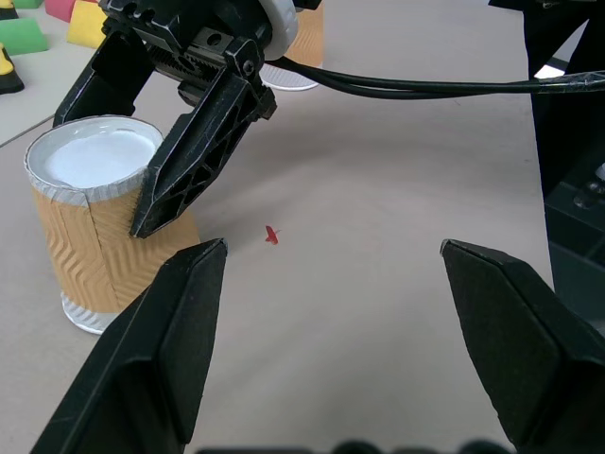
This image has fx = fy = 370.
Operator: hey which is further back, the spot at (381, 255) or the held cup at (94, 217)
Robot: The farther one is the spot at (381, 255).
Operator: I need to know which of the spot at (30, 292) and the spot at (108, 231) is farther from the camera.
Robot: The spot at (30, 292), by depth.
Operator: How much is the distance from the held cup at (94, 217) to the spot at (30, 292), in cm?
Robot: Approximately 9.2 cm.
